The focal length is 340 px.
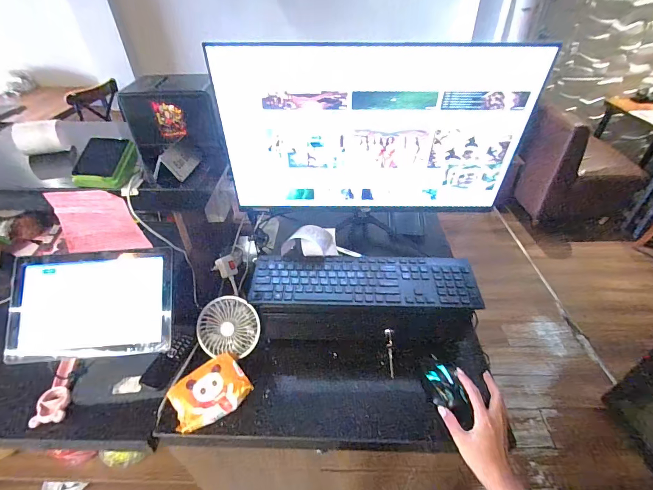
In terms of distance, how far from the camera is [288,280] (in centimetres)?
66.0

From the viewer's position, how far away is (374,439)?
1.967 feet

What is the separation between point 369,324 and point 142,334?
432 mm

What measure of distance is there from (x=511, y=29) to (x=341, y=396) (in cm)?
210.6

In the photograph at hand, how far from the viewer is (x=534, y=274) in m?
2.020

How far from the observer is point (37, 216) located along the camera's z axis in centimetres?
95.2

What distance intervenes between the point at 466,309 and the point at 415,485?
36.32 inches

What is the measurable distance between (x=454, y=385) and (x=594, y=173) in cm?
215.3

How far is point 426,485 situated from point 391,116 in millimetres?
1239

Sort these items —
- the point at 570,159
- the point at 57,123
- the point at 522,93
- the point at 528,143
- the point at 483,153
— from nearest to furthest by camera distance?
the point at 522,93 < the point at 483,153 < the point at 57,123 < the point at 570,159 < the point at 528,143

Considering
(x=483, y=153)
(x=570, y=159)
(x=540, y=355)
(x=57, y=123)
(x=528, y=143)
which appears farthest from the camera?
(x=528, y=143)

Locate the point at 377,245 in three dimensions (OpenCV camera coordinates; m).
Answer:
(0.117, 0.000, 0.777)

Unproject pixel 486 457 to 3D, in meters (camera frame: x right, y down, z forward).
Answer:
(0.225, 0.300, 0.477)

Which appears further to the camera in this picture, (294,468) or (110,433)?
(294,468)

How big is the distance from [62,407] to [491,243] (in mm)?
2246

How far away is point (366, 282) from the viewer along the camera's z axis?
652 millimetres

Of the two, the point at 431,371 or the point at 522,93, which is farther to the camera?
the point at 431,371

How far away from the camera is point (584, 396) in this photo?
54.77 inches

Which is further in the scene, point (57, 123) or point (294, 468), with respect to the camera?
point (294, 468)

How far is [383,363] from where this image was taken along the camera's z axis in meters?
0.653

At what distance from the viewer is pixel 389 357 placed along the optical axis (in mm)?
654

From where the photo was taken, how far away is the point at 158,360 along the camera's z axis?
2.106 feet

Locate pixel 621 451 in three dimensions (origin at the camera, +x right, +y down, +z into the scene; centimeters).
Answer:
(98.9, 69.2, 113.3)
